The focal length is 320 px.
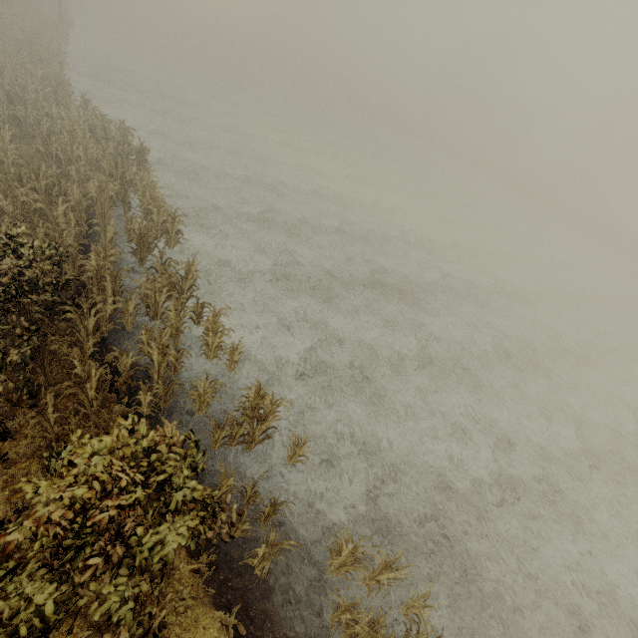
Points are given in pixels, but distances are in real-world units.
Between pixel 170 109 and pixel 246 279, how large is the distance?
2234 centimetres

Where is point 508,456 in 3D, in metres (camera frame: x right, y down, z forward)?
(6.58, 4.75, 11.05)

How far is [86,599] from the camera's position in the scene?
150 inches

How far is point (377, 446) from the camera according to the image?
31.7ft

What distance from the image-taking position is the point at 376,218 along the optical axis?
23.4 meters

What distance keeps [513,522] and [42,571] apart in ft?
35.8

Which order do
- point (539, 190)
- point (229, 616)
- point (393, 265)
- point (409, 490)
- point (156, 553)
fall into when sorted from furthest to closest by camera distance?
1. point (539, 190)
2. point (393, 265)
3. point (409, 490)
4. point (229, 616)
5. point (156, 553)

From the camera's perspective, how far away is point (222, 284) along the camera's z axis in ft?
41.7

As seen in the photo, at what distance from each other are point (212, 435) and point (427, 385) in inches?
321

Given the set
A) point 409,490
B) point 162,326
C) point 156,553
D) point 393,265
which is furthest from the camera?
point 393,265

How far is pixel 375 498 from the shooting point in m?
8.48

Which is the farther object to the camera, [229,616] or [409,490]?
[409,490]

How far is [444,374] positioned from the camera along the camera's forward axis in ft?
42.8

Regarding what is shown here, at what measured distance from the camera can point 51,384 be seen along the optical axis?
771 cm

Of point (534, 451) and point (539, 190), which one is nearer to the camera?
point (534, 451)

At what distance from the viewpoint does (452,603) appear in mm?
7316

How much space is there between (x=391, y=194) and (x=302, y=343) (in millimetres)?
22950

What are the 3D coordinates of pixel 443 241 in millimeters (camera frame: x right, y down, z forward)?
(9544, -5941, 24531)

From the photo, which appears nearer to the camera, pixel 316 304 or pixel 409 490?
pixel 409 490
